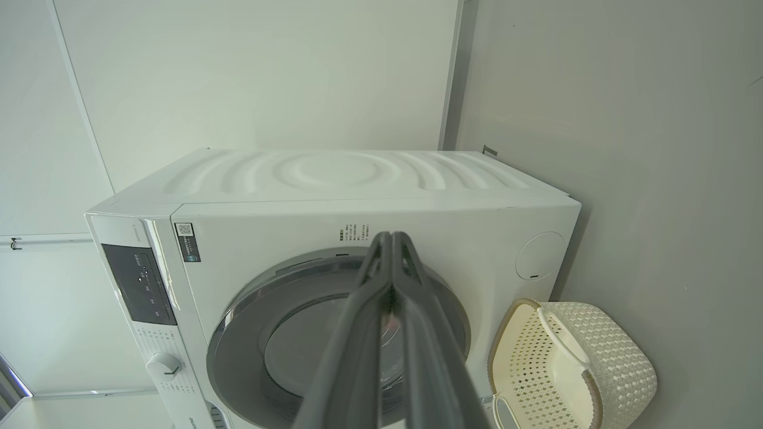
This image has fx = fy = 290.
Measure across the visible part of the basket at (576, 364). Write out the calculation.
Real size ≈ 27.5 cm
Opposite edges: (488, 364), (650, 364)
Apparent size = 650 − 488 = 162 px
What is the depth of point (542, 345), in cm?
57.2
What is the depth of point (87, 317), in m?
1.225
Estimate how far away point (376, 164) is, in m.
0.697
